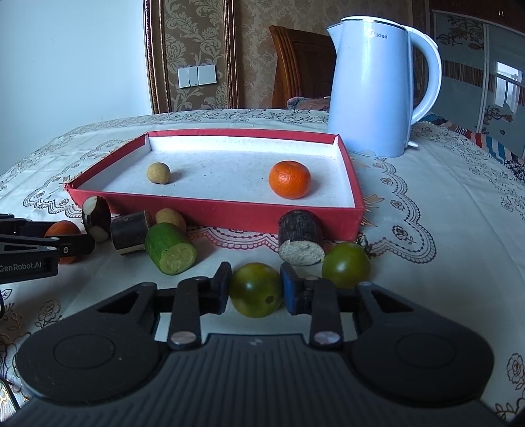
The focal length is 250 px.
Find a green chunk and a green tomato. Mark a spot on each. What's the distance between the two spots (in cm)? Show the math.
Green chunk: at (170, 249), depth ≈ 16.0 cm
Green tomato: at (256, 291), depth ≈ 11.8 cm
Gap across the image ≈ 6.0 cm
Depth gap = 16.0 - 11.8 = 4.2 cm
Total distance = √(gap across the image² + depth gap²) = √(6.0² + 4.2²) = 7.3 cm
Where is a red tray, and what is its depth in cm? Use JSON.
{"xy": [219, 186], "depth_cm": 27.8}
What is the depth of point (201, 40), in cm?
86.9
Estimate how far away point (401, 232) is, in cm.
19.9
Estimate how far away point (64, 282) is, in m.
0.156
